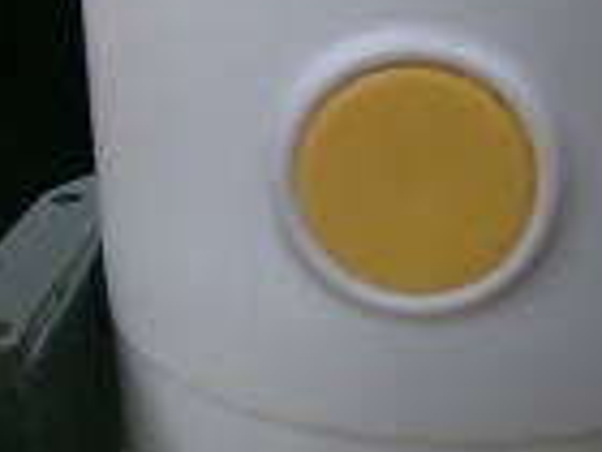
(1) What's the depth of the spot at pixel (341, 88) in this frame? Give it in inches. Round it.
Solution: About 2 in.
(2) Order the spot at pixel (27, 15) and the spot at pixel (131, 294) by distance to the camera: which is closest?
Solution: The spot at pixel (131, 294).
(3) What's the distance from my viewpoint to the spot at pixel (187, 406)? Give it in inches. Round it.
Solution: About 3 in.
